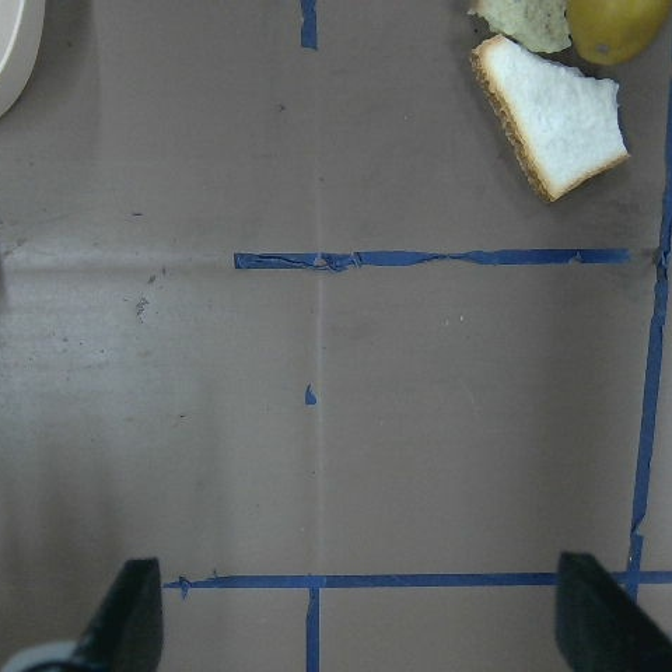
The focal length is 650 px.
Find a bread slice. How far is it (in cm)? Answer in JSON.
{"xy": [557, 112], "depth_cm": 40.8}
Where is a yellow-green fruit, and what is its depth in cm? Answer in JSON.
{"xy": [609, 28], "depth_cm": 36.6}
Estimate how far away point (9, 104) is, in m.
0.413
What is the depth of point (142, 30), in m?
0.416
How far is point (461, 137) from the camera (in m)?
0.428
